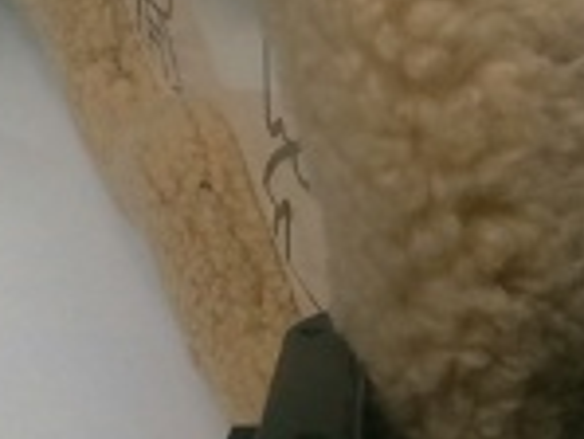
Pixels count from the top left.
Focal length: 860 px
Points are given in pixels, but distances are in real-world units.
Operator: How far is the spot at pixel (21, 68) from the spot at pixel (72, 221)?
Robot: ~0.074 m
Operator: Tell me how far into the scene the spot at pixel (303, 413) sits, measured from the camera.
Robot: That's 0.079 m.
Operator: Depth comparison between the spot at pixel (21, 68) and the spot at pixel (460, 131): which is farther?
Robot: I think the spot at pixel (21, 68).
